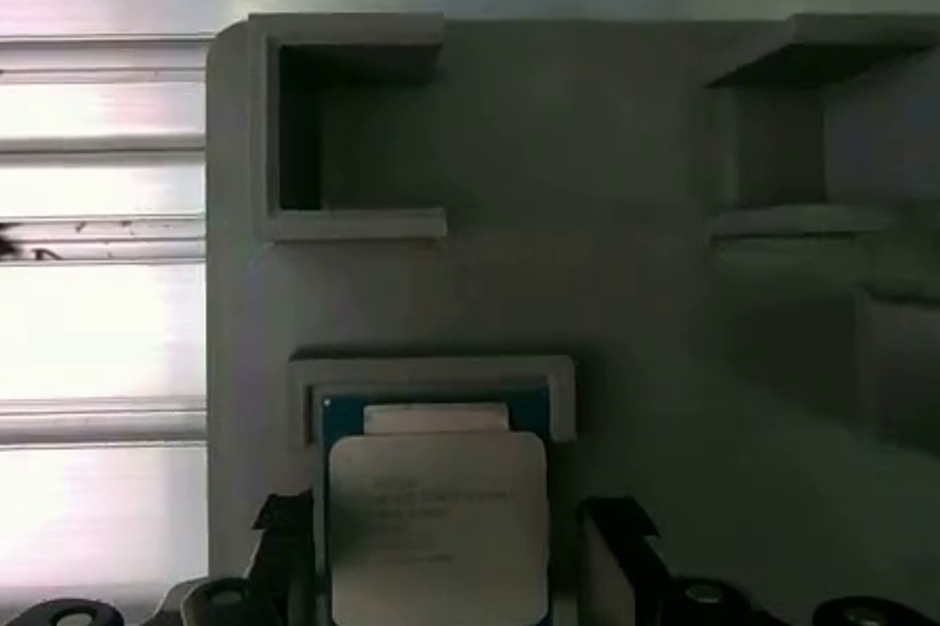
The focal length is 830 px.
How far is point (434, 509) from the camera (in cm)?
16.2
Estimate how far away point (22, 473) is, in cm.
17.9
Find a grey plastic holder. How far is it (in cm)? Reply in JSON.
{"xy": [846, 112], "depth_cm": 17.2}
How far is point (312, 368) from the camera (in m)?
0.165
